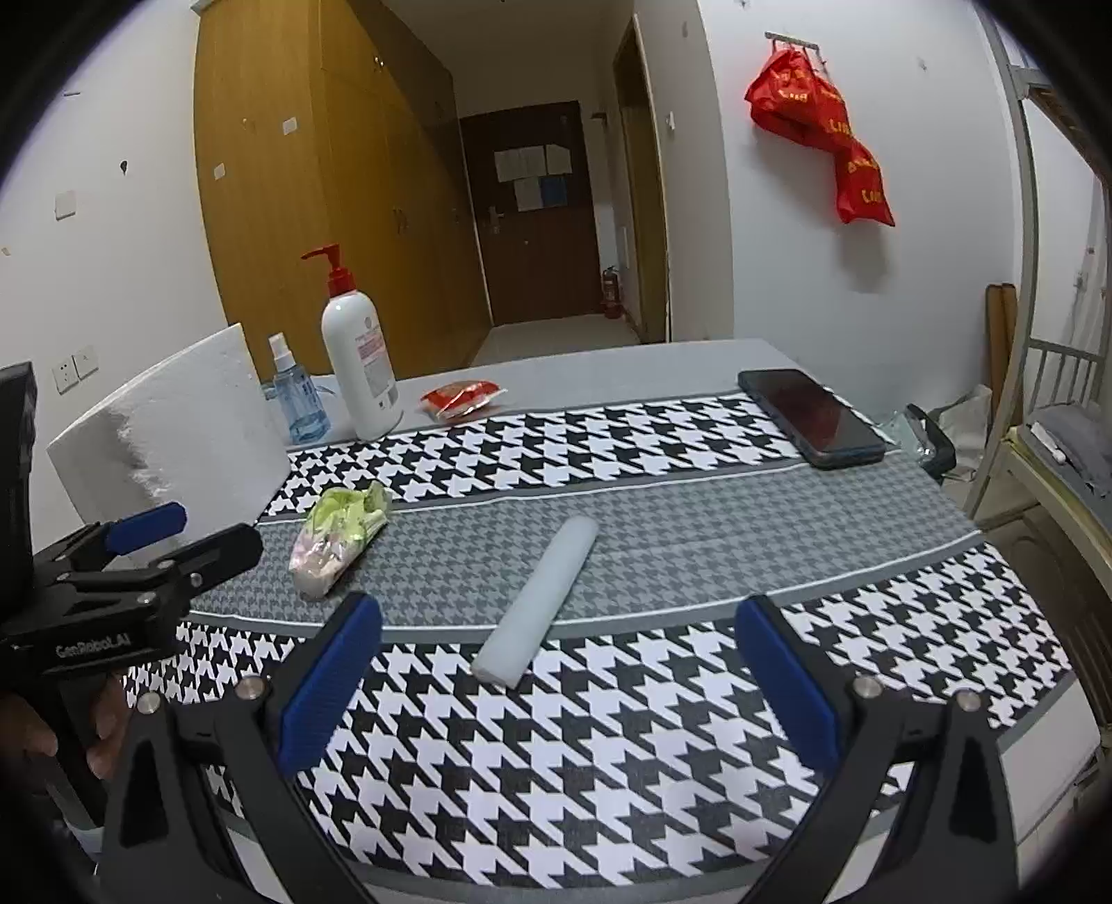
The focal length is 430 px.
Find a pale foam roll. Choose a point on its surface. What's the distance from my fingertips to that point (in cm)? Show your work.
Where the fingertips would meet: at (560, 590), depth ≈ 12.9 cm
Pale foam roll: at (539, 603), depth ≈ 19.8 cm
Ahead = object depth - fingertip depth = 19.8 - 12.9 = 6.9 cm
Right of the fingertips ≈ -0.9 cm
Down from the fingertips ≈ 2.6 cm
Distance = √(ahead² + right² + down²) = √(6.9² + (-0.9)² + 2.6²) = 7.4 cm
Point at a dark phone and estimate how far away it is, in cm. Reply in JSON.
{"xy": [810, 418], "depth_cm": 30.6}
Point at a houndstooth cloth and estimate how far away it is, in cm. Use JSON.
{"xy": [626, 731], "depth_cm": 14.8}
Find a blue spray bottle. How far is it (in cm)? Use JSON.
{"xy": [296, 393], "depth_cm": 40.5}
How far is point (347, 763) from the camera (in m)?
0.140
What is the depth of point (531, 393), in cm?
43.7
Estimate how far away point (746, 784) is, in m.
0.118
